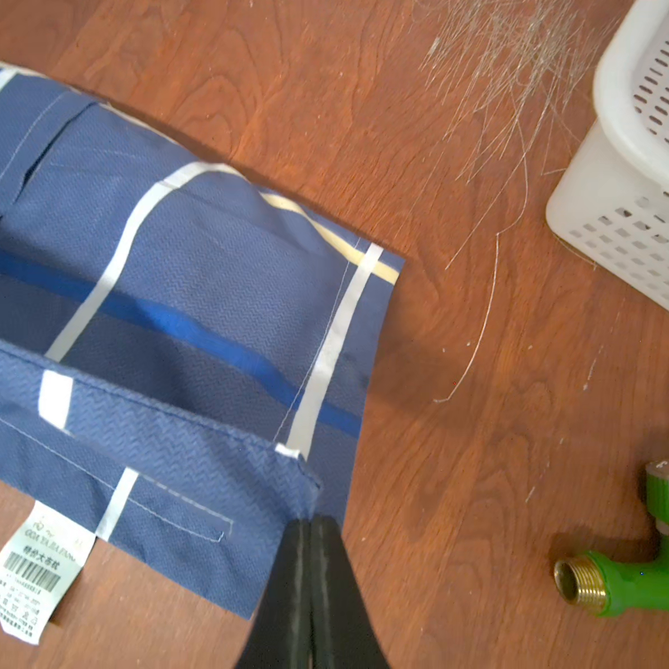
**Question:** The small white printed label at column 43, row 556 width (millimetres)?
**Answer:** About 40 millimetres.

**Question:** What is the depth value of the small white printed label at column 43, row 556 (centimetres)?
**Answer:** About 19.8 centimetres.

